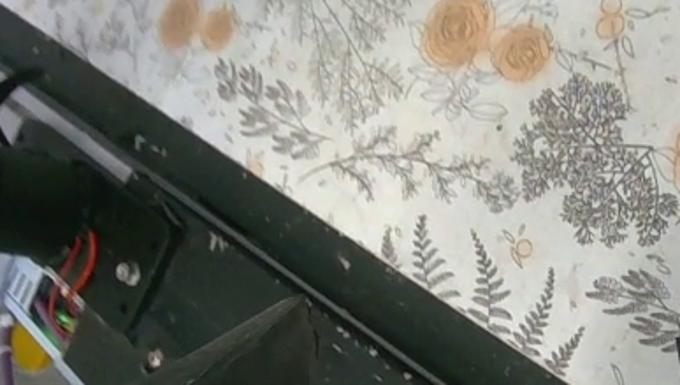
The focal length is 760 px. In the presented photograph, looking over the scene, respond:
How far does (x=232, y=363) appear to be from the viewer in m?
0.11

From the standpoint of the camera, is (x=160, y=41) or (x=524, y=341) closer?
(x=524, y=341)

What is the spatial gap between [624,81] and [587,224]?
62 mm

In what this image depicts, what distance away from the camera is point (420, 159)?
1.185 feet

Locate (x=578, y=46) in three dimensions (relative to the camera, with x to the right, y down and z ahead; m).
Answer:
(0.103, -0.064, 0.319)

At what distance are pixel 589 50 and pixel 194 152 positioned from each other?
25.8 cm

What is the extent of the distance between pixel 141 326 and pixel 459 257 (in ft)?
0.70

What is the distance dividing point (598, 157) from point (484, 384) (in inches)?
4.25

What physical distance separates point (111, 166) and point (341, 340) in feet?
0.74

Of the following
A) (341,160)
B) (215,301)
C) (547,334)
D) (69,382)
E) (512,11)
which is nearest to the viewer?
(547,334)

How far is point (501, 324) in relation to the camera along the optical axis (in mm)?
313

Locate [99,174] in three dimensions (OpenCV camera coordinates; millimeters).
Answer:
(-145, -10, 510)

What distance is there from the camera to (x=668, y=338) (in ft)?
0.87

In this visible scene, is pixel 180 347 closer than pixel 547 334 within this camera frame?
No

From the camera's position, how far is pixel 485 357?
0.32m

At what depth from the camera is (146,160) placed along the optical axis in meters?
0.52

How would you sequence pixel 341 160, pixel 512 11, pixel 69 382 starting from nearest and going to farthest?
pixel 512 11 < pixel 341 160 < pixel 69 382

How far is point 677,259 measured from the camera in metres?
0.27

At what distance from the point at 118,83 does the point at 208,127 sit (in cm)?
11.4

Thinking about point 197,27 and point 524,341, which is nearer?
point 524,341

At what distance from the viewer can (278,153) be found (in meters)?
0.42

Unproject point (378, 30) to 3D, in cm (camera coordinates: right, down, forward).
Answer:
(2.1, -8.3, 39.9)

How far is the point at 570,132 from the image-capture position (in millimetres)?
313
